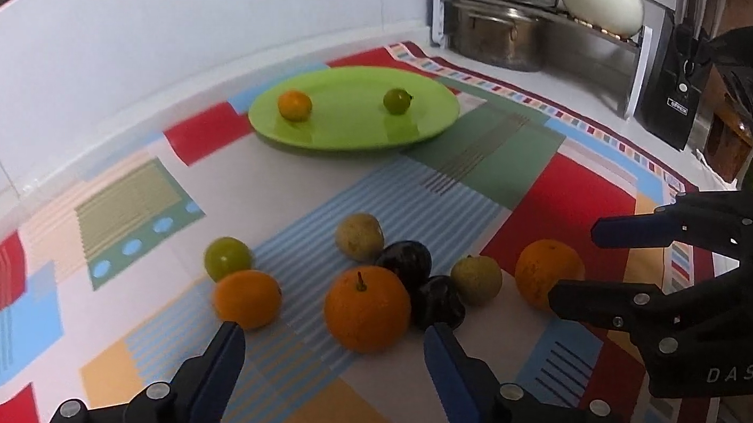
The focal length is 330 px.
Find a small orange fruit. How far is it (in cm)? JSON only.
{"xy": [546, 262], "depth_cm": 13.7}
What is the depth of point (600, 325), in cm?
9.2
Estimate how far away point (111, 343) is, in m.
0.158
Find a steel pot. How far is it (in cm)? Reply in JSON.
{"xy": [499, 36], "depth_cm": 41.1}
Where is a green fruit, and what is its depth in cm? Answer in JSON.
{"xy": [226, 254], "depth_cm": 17.2}
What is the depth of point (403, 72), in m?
0.361
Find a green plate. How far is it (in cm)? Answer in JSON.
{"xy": [351, 118], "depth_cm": 30.7}
